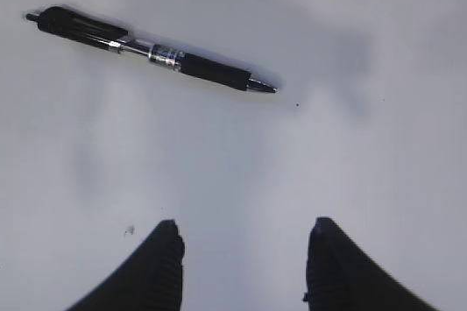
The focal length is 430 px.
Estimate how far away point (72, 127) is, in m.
0.261
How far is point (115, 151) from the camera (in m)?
0.260
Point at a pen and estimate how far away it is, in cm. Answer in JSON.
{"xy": [64, 22], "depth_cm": 24.3}
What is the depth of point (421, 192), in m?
0.245
